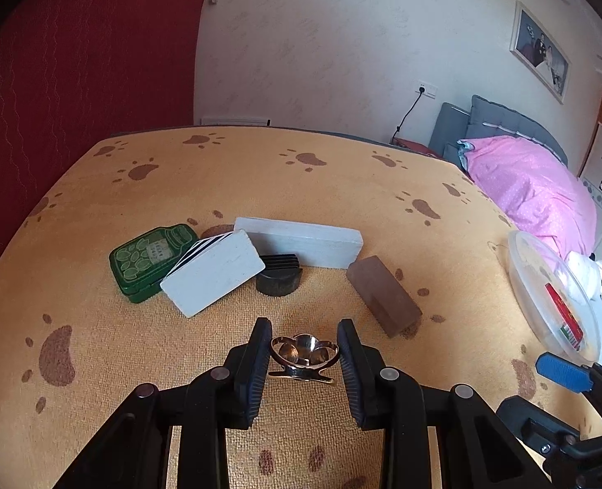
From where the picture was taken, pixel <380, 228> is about 24 cm away.
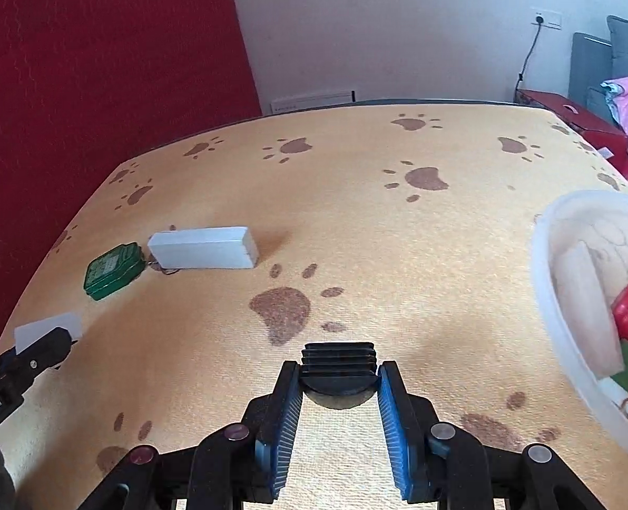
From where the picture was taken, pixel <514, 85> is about 117 cm away.
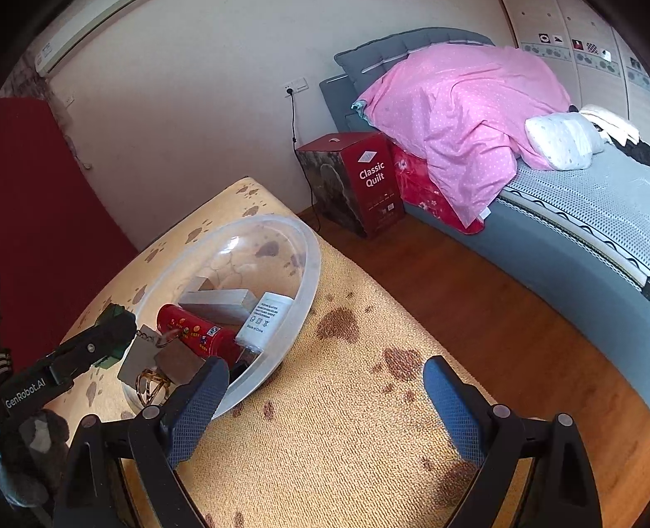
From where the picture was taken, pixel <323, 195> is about 151 cm away.
